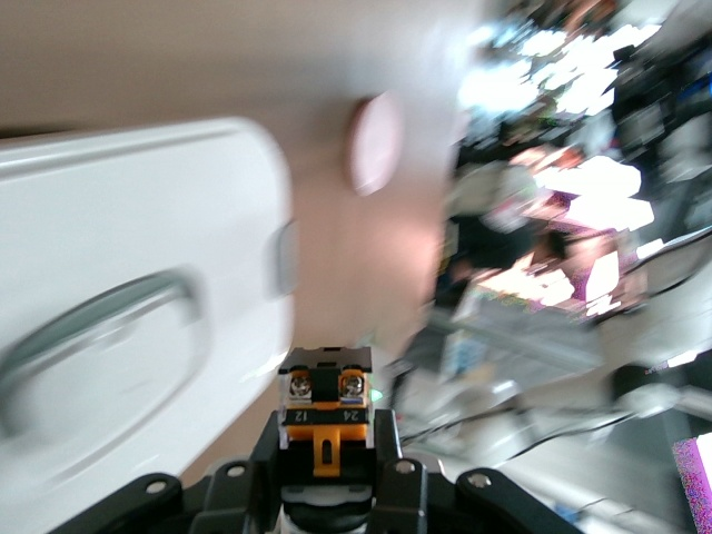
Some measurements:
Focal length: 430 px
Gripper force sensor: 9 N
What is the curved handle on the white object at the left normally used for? It is normally used for gripping the object to lift or carry it.
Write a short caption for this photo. Robot gripper above a cluttered workspace
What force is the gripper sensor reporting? 9 N
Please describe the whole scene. A black gripper at the bottom holds a small orange and black part with two screws on it. A large white object with a handle lies on a brownish surface to the left, near a pinkish round item. The right side is a blurry clutter of cables, equipment and bright lights.
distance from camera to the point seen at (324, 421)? Roughly 138 mm from the viewpoint.
